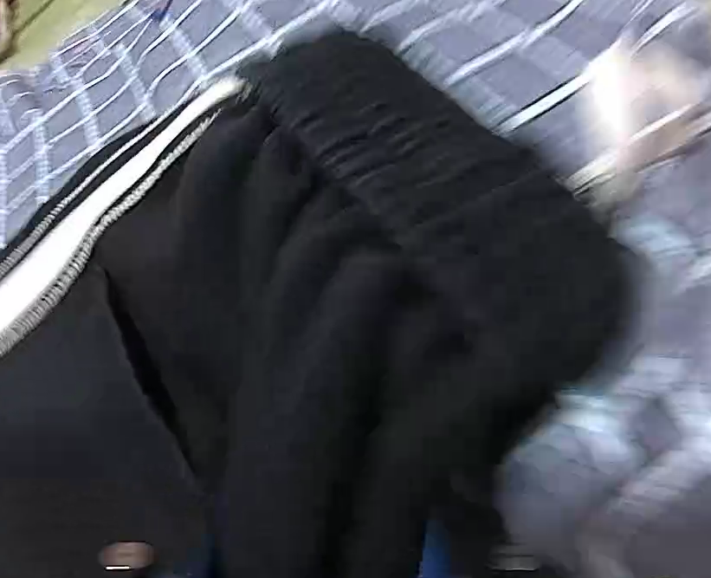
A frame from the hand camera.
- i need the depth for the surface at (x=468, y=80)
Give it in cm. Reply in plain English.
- From the lens, the surface at (x=468, y=80) is about 18.3 centimeters away.
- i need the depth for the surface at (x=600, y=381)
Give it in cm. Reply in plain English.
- From the lens, the surface at (x=600, y=381) is about 11.0 centimeters away.
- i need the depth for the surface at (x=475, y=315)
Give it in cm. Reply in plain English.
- From the lens, the surface at (x=475, y=315) is about 9.9 centimeters away.
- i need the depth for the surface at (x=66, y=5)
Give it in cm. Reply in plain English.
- From the lens, the surface at (x=66, y=5) is about 53.6 centimeters away.
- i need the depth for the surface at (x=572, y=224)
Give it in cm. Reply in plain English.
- From the lens, the surface at (x=572, y=224) is about 11.0 centimeters away.
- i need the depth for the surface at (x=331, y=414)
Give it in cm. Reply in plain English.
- From the lens, the surface at (x=331, y=414) is about 10.3 centimeters away.
